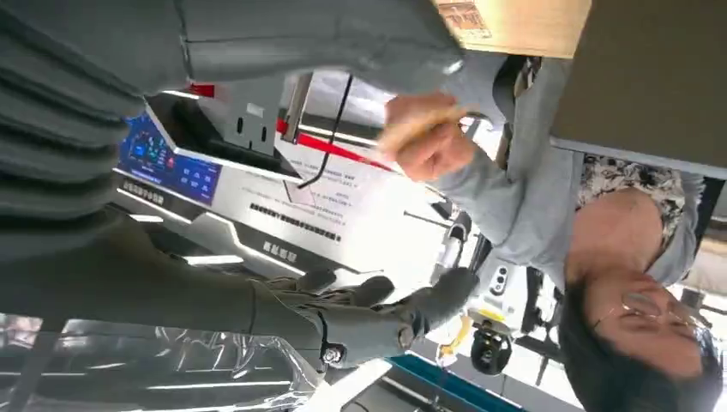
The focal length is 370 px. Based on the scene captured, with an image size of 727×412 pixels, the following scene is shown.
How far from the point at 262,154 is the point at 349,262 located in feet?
14.45

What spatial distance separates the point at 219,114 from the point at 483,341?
1592 millimetres

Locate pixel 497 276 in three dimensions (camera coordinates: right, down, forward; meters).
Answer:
(0.623, 0.320, 1.730)

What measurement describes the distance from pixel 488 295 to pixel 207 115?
140.7 centimetres

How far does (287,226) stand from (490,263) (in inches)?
179.87

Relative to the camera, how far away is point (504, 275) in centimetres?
171.5

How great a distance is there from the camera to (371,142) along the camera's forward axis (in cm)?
556.4

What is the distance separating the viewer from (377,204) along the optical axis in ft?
17.92

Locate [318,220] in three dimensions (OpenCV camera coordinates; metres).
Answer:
(-0.706, 0.183, 5.757)

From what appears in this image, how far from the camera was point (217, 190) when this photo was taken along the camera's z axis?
21.372 ft

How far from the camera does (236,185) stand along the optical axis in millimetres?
6391

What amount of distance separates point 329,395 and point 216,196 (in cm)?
457.4

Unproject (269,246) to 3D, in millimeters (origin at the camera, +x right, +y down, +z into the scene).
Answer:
(-1536, 624, 6033)

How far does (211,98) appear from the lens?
1138 millimetres

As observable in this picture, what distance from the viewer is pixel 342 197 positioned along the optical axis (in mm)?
5659

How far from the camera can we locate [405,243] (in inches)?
246.79

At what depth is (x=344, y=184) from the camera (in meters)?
5.67

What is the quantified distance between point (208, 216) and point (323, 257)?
2358mm
